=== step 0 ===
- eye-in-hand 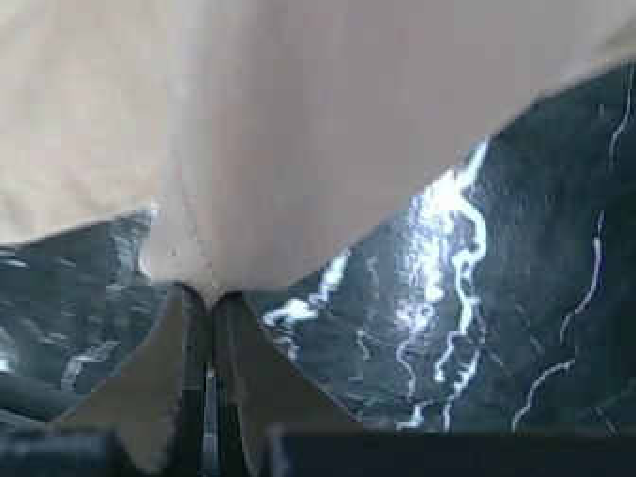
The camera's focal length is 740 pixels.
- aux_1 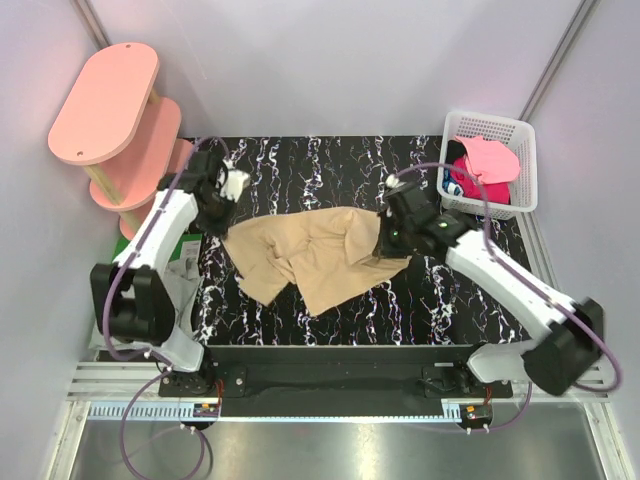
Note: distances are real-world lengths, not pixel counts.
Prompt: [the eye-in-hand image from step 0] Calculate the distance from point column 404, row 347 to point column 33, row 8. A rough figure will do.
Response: 0.20m

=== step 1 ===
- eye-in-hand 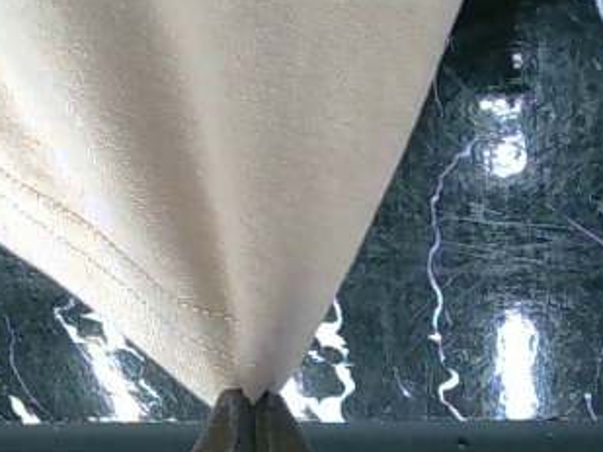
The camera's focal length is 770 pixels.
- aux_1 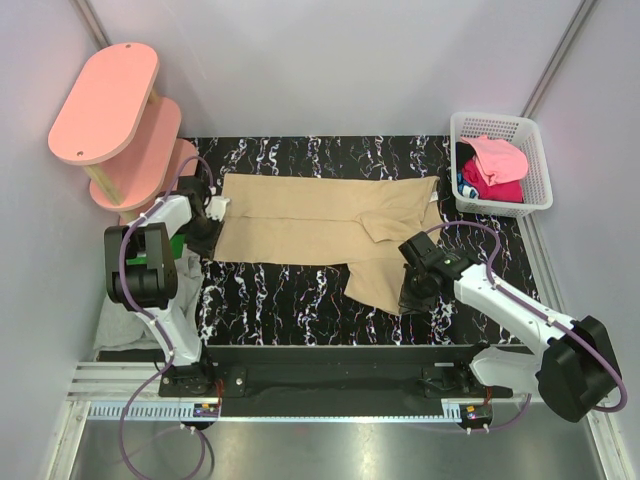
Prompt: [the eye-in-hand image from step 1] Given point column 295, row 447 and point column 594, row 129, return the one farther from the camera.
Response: Point column 594, row 129

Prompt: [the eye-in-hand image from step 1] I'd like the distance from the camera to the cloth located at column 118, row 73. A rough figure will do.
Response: 0.17m

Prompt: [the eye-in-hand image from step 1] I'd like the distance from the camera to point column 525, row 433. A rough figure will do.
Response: 0.23m

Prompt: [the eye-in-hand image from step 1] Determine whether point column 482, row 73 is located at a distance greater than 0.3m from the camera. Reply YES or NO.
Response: NO

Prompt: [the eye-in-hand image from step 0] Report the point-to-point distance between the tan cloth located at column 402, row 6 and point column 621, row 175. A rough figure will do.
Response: 0.10m

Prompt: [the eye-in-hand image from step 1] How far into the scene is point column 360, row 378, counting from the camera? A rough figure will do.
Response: 0.22m

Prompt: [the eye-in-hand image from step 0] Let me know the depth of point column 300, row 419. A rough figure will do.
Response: 0.08m

